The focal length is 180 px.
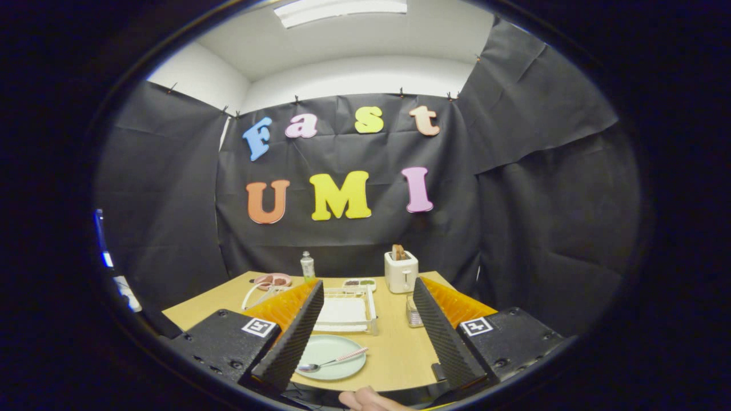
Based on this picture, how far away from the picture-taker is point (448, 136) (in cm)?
107.1

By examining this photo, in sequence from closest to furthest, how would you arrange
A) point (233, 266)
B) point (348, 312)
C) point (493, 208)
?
point (348, 312)
point (493, 208)
point (233, 266)

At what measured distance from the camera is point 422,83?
113.1 centimetres

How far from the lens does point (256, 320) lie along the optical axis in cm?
6.2

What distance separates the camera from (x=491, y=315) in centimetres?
6.5

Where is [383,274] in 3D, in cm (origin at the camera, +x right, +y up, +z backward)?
(7.5, -44.0, -103.0)

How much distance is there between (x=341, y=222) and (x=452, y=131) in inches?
39.93

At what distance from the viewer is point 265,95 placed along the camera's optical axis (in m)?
1.13

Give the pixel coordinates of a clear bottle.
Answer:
(307, 266)

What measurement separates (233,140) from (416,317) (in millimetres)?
1675

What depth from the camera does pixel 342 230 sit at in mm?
1055

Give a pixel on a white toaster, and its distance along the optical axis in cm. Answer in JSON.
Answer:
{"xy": [401, 271], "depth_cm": 69.8}

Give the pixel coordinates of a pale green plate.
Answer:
[331,357]

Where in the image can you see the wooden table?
[394,348]

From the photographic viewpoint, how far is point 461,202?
104.7 centimetres

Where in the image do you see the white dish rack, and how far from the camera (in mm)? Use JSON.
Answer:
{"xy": [345, 311], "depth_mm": 551}

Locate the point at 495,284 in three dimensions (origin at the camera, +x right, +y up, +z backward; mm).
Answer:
(701, -482, -765)

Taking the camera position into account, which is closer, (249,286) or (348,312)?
(348,312)

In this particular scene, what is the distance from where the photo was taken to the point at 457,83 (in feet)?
3.70

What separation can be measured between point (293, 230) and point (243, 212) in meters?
0.40

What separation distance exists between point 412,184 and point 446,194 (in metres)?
0.23

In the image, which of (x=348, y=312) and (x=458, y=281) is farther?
(x=458, y=281)

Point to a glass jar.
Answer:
[413, 313]
